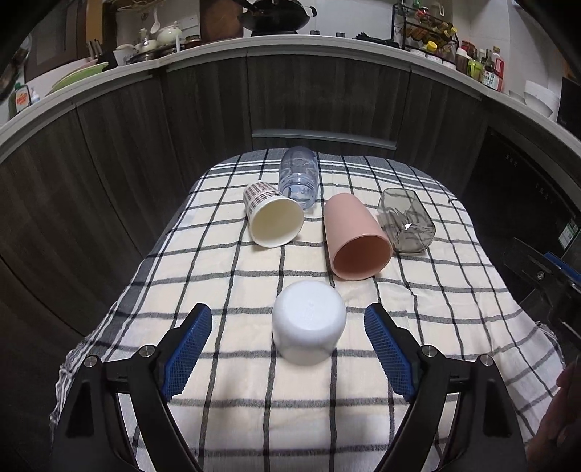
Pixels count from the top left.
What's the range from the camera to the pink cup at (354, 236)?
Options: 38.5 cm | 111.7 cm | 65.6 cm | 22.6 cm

22.6 cm

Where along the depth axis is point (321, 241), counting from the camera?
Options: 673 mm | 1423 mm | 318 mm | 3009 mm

318 mm

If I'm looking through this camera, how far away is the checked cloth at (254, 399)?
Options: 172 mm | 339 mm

172 mm

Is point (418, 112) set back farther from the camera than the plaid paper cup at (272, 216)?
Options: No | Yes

Yes

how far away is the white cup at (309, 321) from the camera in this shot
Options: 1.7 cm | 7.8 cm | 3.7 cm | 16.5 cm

16.5 cm

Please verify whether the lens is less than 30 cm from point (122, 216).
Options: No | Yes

No

